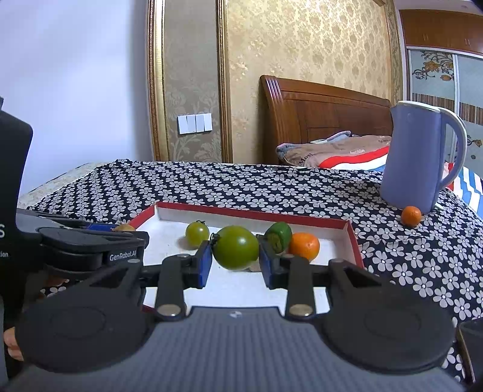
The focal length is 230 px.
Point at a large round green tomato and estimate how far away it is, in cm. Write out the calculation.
Pixel: (235, 247)
Endpoints: (235, 226), (235, 270)
Size in pixels = 270 - 226 = 44 px
Physical size ≈ 2.8 cm
Distance = focal length · physical size / size in pixels = 230 · 2.8 / 44 = 14.6 cm
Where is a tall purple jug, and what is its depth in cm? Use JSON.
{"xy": [413, 172], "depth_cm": 36.1}
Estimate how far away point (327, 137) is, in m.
1.428
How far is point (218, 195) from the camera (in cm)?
48.5
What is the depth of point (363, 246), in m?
0.286
